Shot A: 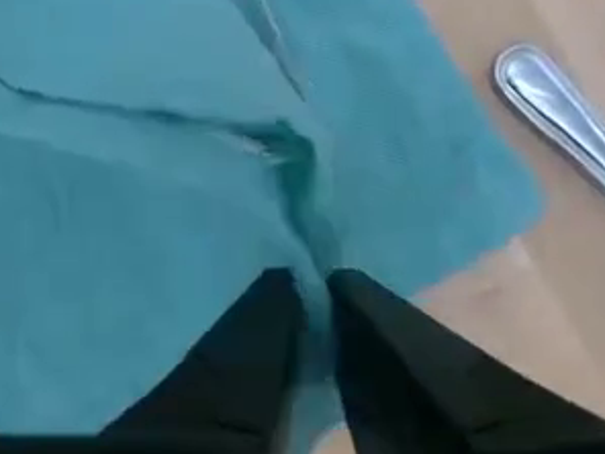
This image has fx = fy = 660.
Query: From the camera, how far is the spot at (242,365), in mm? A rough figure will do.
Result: 72 mm from the camera.
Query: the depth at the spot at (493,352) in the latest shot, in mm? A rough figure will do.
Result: 242 mm, roughly.
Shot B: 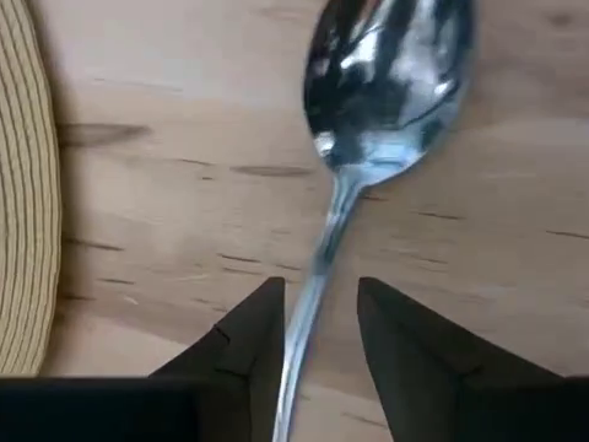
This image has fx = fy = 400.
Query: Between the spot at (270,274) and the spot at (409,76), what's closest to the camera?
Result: The spot at (409,76) is nearer the lens.
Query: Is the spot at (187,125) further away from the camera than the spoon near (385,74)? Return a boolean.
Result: true
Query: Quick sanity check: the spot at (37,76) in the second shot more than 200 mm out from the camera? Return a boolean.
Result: false
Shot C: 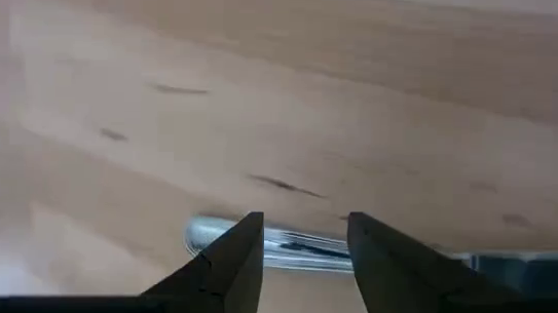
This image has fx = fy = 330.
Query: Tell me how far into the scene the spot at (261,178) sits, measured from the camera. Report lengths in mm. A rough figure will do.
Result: 140 mm or so.
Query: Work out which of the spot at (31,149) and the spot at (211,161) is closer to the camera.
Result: The spot at (211,161) is the nearer one.
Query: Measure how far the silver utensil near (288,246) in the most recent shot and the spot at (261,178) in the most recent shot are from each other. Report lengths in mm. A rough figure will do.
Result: About 30 mm apart.
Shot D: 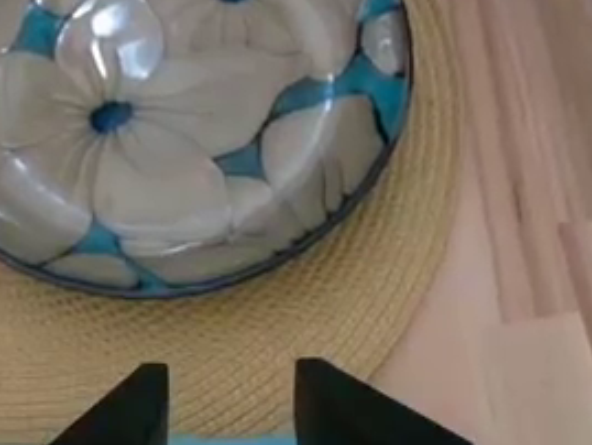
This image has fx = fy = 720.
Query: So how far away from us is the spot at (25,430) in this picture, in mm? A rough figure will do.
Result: The spot at (25,430) sits about 259 mm away.
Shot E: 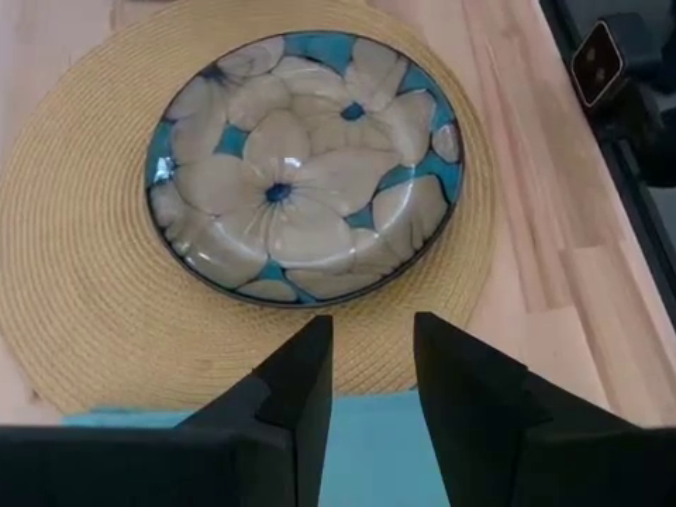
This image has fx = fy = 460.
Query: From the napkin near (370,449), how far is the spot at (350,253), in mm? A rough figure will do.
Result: It comes to 116 mm.
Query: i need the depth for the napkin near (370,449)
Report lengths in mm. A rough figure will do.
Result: 246 mm from the camera.
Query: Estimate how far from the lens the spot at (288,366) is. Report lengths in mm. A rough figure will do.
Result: Around 77 mm.
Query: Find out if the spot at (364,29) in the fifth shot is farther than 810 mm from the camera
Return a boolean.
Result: false
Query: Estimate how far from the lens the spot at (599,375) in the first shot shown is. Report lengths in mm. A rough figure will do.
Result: The camera is 241 mm from the spot at (599,375) in the first shot shown.
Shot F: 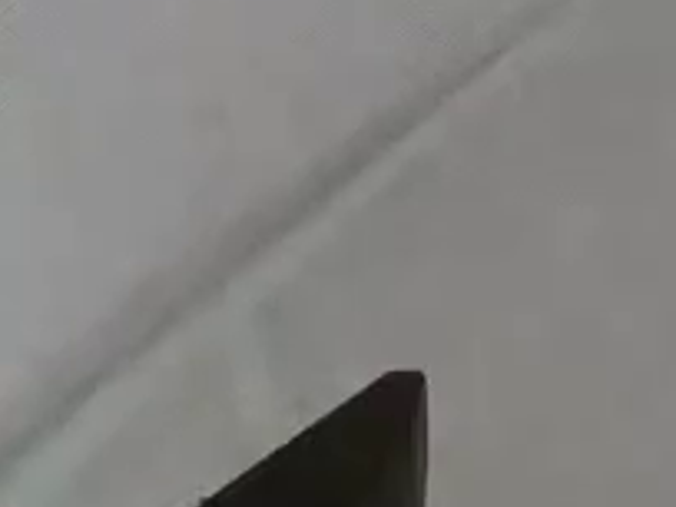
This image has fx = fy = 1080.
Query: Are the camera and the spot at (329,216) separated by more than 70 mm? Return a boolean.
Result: true
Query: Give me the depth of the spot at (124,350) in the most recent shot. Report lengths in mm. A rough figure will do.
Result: About 150 mm from the camera.
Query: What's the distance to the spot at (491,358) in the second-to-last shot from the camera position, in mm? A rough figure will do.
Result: Its depth is about 80 mm.
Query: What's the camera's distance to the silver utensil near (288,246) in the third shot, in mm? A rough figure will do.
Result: Its depth is about 135 mm.
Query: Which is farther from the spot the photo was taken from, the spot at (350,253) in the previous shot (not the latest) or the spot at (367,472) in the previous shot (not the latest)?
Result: It's the spot at (350,253) in the previous shot (not the latest).
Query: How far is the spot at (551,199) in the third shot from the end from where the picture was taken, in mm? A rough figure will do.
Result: I'd estimate 318 mm.
